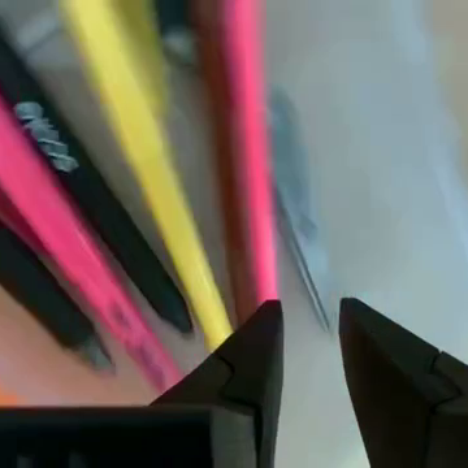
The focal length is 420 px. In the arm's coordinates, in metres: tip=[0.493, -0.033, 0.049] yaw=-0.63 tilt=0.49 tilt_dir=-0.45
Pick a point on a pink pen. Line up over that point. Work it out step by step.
Pink pen: at (8, 170)
Going straight down, the gripper lands at: (260, 278)
Gap right in the picture ≈ -0.064 m
Gap up in the picture ≈ 0.036 m
Picture right, in the arm's axes = (cos(yaw), sin(yaw)) = (cos(-0.63), sin(-0.63)) = (0.808, -0.589)
Picture up, in the arm's axes = (-sin(yaw), cos(yaw)) = (0.589, 0.808)
Move = gap right · picture right + gap up · picture up = -0.064 · (0.808, -0.589) + 0.036 · (0.589, 0.808) = (-0.031, 0.067) m
New position = tip + move = (0.493, -0.033) + (-0.031, 0.067) = (0.462, 0.034) m
Length of the move = √((-0.031)² + 0.067²) = 0.074 m
Lined up already (within 0.02 m)? 0.074 ≥ 0.02, so no
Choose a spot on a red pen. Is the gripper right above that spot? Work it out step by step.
Red pen: at (243, 156)
Going straight down, the gripper lands at: (260, 278)
Gap right in the picture ≈ -0.005 m
Gap up in the picture ≈ 0.038 m
Picture right, in the arm's axes = (cos(yaw), sin(yaw)) = (cos(-0.63), sin(-0.63)) = (0.808, -0.589)
Picture up, in the arm's axes = (-sin(yaw), cos(yaw)) = (0.589, 0.808)
Move = gap right · picture right + gap up · picture up = -0.005 · (0.808, -0.589) + 0.038 · (0.589, 0.808) = (0.018, 0.034) m
New position = tip + move = (0.493, -0.033) + (0.018, 0.034) = (0.511, 0.001) m
Length of the move = √(0.018² + 0.034²) = 0.038 m
Lined up (within 0.02 m)? 0.038 ≥ 0.02, so no
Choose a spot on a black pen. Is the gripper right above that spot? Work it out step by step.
Black pen: at (73, 170)
Going straight down, the gripper lands at: (260, 278)
Gap right in the picture ≈ -0.050 m
Gap up in the picture ≈ 0.036 m
Picture right, in the arm's axes = (cos(yaw), sin(yaw)) = (cos(-0.63), sin(-0.63)) = (0.808, -0.589)
Picture up, in the arm's axes = (-sin(yaw), cos(yaw)) = (0.589, 0.808)
Move = gap right · picture right + gap up · picture up = -0.050 · (0.808, -0.589) + 0.036 · (0.589, 0.808) = (-0.019, 0.059) m
New position = tip + move = (0.493, -0.033) + (-0.019, 0.059) = (0.474, 0.026) m
Length of the move = √((-0.019)² + 0.059²) = 0.062 m
Lined up (within 0.02 m)? 0.062 ≥ 0.02, so no
